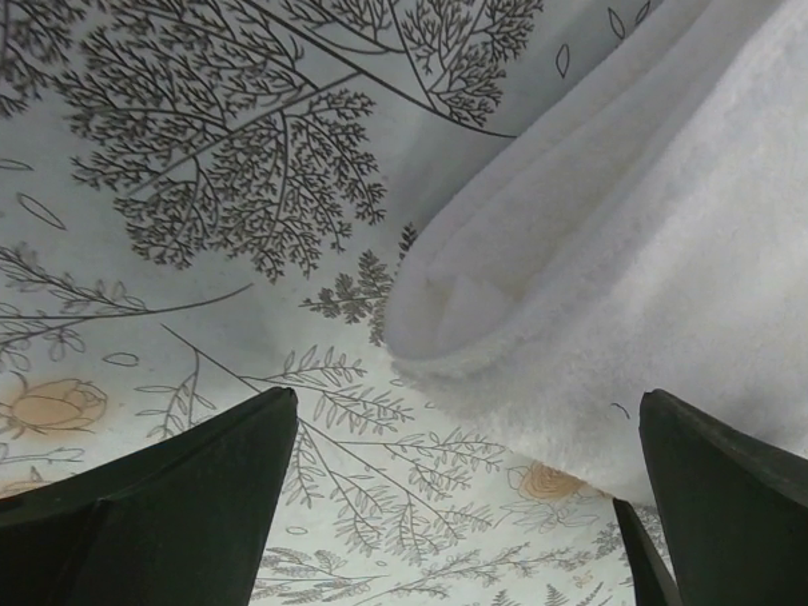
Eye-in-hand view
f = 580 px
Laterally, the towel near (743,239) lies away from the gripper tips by 8 centimetres to the right.
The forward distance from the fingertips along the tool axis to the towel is 5 centimetres.
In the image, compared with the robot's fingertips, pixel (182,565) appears lower.
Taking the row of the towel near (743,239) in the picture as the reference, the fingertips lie below it.
